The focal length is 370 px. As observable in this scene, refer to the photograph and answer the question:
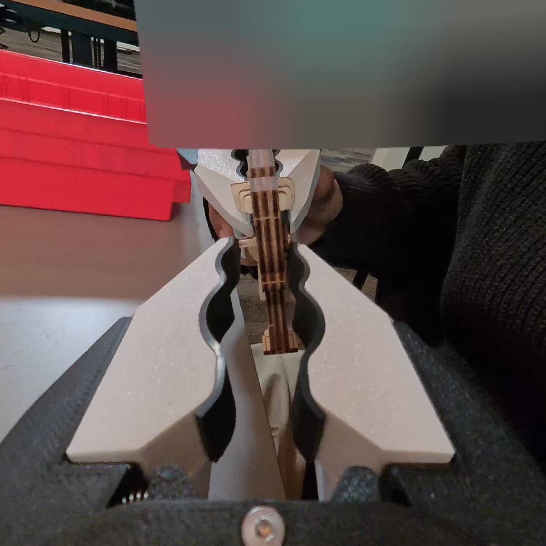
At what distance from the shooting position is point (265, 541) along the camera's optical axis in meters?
0.05

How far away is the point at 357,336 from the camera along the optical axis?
0.291ft

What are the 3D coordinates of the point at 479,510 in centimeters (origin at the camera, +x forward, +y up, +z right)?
(5.6, -3.6, 3.2)

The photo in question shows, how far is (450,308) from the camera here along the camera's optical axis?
0.24 meters

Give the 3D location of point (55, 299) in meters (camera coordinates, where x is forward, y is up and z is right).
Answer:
(0.273, -0.020, -0.162)

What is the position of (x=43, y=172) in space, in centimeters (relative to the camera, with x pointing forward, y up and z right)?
(34.2, 9.3, -21.3)

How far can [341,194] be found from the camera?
0.31 m

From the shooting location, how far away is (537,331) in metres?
0.16

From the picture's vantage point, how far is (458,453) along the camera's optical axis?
0.06 m

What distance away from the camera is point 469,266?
0.21 metres

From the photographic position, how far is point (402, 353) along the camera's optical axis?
8.4cm

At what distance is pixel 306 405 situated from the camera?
7.3 cm

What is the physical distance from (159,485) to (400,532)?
36 mm
